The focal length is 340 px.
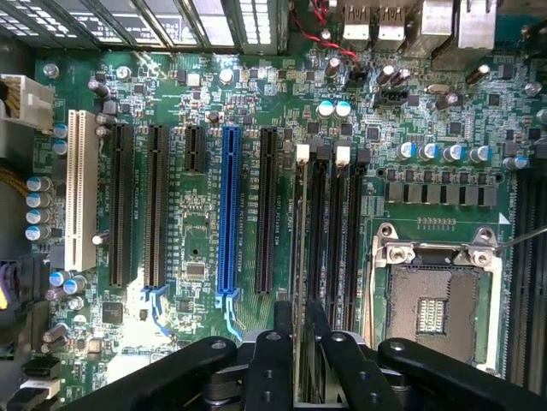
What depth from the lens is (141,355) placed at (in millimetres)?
194

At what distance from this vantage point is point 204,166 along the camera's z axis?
191 millimetres

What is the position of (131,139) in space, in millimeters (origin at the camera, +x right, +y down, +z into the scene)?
(-80, -39, 188)

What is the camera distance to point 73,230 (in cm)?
17.8

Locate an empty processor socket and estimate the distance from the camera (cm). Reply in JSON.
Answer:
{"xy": [432, 300], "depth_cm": 18.8}

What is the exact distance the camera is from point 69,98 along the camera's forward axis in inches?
7.50

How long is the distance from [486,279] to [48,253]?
25.1 cm

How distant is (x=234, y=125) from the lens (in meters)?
0.190

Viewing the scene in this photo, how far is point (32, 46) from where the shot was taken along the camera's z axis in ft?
0.617

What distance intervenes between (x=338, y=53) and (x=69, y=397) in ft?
0.826

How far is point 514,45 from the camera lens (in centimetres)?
18.3

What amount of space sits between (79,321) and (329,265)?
0.489ft

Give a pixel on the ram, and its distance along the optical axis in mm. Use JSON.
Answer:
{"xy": [300, 248], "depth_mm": 188}

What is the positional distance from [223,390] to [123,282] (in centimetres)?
11.7

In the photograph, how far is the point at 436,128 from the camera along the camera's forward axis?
0.613 feet

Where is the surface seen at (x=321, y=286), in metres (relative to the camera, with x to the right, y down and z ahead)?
(0.027, 0.043, 0.189)
